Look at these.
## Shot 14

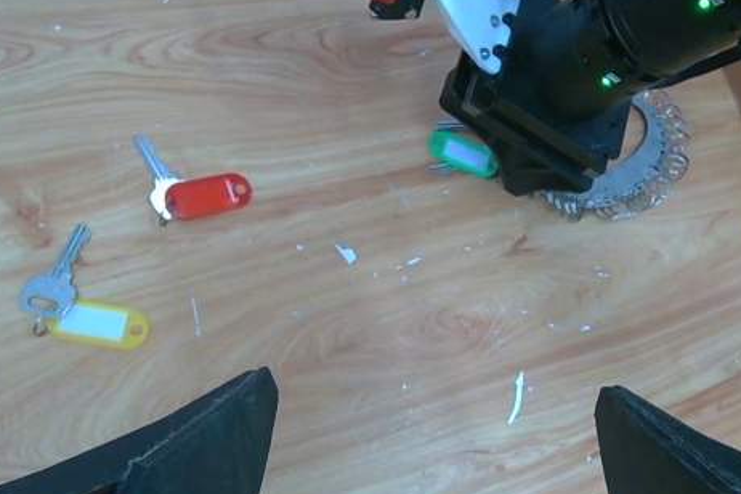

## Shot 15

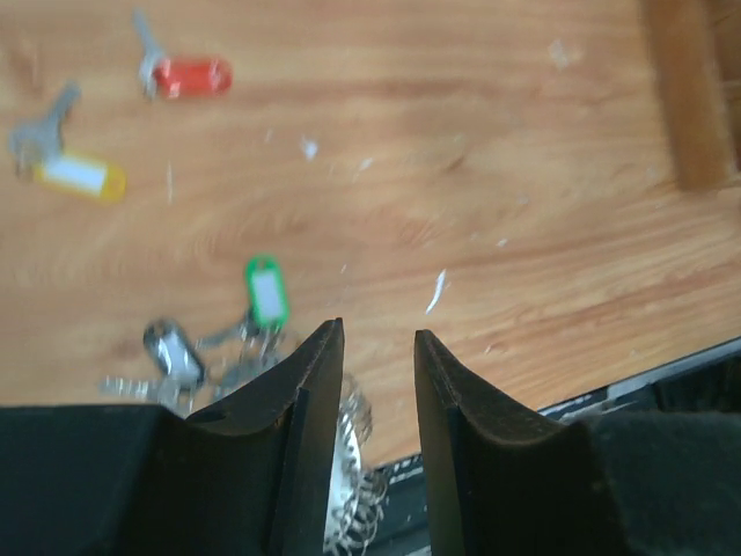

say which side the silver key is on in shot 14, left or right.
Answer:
left
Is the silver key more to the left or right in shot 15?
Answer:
left
